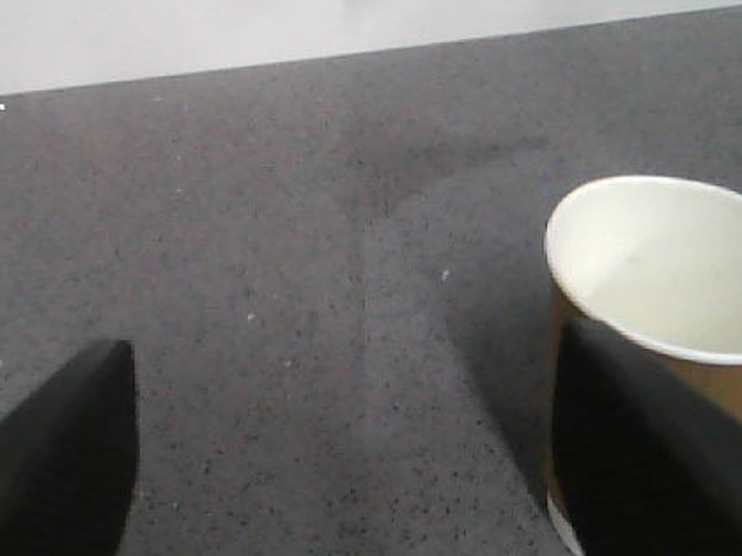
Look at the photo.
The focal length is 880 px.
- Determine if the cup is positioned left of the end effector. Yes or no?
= No
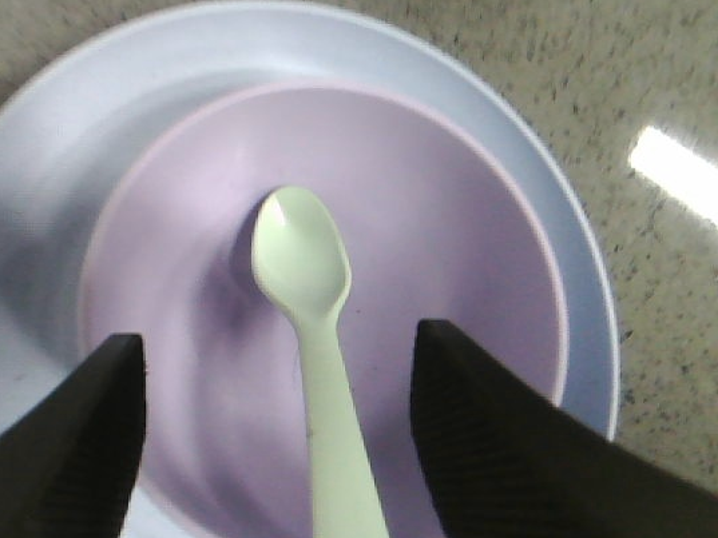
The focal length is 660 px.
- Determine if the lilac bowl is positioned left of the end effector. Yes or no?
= No
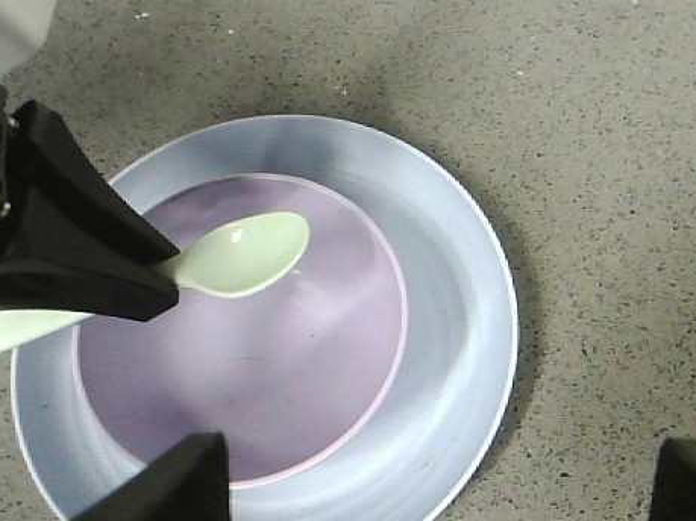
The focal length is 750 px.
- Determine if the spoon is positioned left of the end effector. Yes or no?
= Yes
